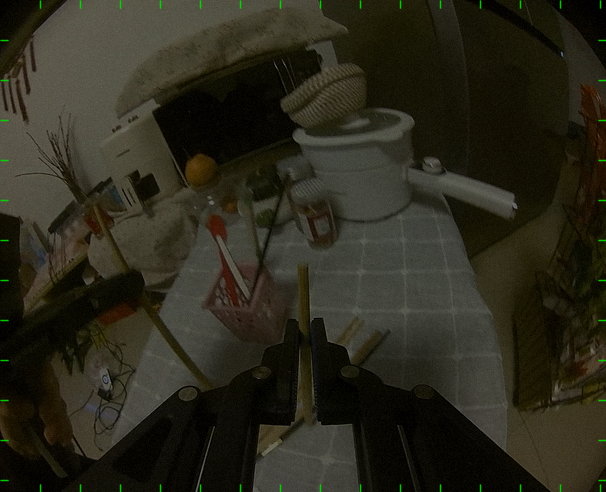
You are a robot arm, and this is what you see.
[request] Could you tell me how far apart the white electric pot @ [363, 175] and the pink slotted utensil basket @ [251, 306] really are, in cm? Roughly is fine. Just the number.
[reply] 27
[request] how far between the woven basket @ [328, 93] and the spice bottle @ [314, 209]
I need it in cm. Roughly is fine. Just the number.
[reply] 20
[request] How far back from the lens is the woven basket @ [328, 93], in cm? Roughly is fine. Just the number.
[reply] 34
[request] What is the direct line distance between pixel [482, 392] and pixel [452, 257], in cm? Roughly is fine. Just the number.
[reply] 22
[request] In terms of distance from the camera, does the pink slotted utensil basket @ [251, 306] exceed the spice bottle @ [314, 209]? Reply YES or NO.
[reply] NO
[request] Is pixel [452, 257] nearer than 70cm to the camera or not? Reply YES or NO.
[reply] YES
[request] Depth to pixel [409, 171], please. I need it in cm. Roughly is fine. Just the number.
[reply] 37
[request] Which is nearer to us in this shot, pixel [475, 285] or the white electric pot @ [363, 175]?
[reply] pixel [475, 285]
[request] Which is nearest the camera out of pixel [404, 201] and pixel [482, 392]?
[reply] pixel [482, 392]
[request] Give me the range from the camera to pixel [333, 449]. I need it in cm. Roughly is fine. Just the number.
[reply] 19
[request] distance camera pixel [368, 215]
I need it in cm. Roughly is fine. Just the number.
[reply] 44
